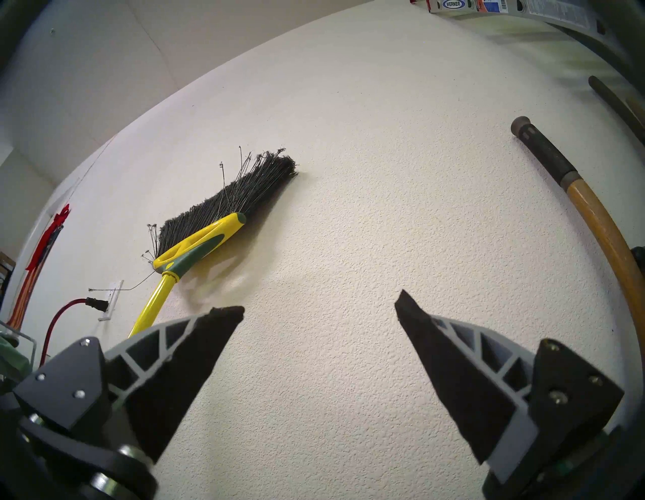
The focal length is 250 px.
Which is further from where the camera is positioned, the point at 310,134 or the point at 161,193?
the point at 161,193

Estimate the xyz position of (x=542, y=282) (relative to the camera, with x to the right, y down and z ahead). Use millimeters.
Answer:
(288, 48, 272)

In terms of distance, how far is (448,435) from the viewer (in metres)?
0.230

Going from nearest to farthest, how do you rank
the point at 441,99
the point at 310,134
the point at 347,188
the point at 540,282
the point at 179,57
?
1. the point at 540,282
2. the point at 347,188
3. the point at 441,99
4. the point at 310,134
5. the point at 179,57

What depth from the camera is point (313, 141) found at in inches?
24.76

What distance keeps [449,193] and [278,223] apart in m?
0.324

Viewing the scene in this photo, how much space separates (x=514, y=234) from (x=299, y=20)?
6.983 ft

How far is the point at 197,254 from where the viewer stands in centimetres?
42.7

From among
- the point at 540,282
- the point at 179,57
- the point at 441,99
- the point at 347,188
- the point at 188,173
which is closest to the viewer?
the point at 540,282

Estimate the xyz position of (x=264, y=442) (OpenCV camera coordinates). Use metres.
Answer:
(-0.072, 0.261, 0.290)

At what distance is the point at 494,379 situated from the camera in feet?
0.186

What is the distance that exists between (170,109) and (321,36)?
3.806 feet

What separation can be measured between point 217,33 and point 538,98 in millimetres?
2149

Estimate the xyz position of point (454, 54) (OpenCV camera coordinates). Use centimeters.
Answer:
(42.0, -59.2, 64.9)

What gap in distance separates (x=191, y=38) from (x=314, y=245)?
2.204m

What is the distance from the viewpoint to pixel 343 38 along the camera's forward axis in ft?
3.527

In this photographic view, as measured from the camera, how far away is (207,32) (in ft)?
5.147

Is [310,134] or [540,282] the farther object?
[310,134]

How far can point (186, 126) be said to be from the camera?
1.150m

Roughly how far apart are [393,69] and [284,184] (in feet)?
1.757

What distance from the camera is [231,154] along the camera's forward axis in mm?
765

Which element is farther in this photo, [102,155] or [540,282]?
[102,155]

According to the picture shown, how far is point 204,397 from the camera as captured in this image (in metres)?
0.353
